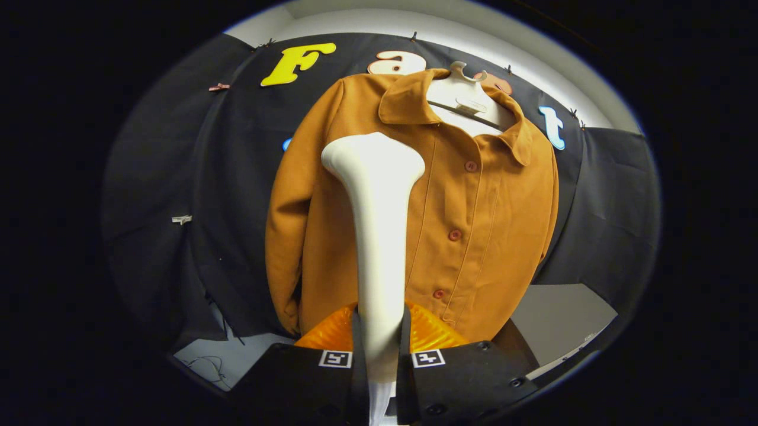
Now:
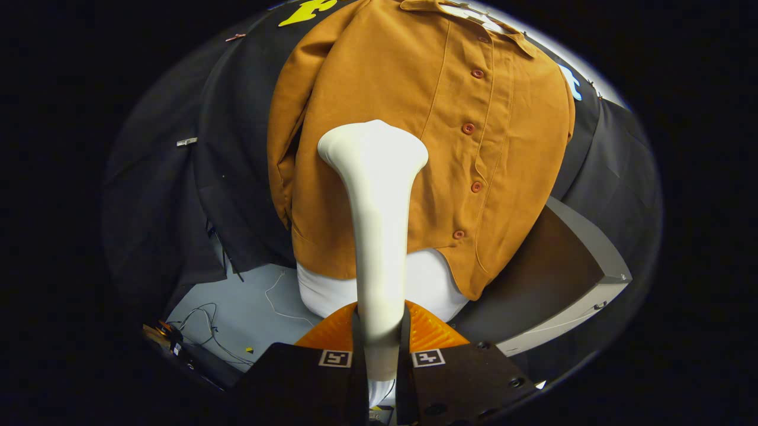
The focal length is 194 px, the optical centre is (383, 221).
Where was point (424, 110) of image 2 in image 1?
hidden
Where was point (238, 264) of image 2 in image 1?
[238, 331]
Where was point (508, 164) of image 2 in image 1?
[472, 306]
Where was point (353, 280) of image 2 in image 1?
hidden
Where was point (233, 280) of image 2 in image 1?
[234, 342]
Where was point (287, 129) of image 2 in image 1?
[282, 288]
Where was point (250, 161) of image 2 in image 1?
[245, 251]
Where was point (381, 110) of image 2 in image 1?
hidden
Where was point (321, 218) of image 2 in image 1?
hidden
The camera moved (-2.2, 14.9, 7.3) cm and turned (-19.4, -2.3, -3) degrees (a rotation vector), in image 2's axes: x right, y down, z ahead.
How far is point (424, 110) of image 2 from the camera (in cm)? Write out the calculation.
Match in image 1: hidden, so can't triangulate
Depth by eye ~ 17.6 cm
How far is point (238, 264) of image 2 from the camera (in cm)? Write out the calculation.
Match in image 1: (238, 331)
Lens distortion: too large to triangulate
Depth by eye ~ 101.8 cm
